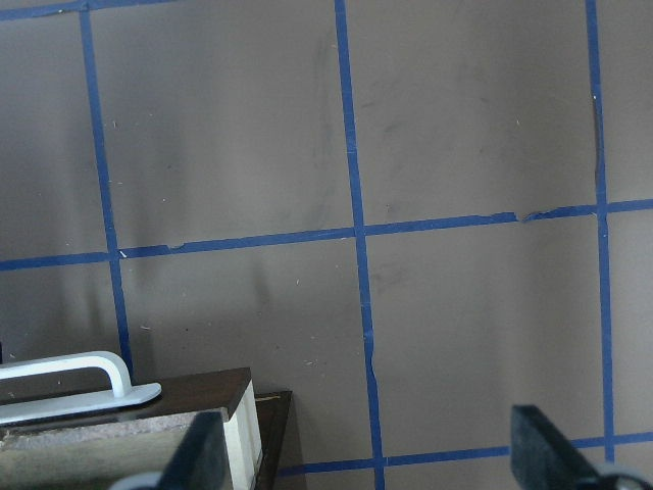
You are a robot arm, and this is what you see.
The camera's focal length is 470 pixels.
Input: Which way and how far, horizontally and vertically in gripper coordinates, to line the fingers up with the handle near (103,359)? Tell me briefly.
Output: Shift 18.2 cm to the left and 4.6 cm down.
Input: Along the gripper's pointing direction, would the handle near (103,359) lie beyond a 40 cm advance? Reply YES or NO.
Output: NO
